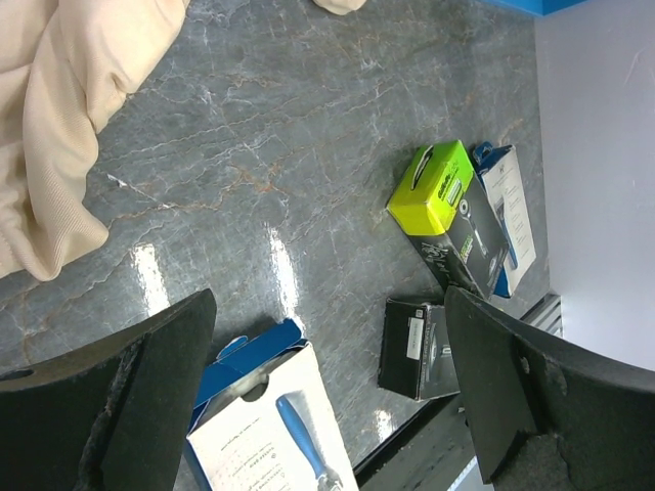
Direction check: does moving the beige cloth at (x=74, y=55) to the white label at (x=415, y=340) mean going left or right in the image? Right
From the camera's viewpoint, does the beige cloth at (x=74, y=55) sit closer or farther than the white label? Closer
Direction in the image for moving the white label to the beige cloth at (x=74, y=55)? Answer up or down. Up
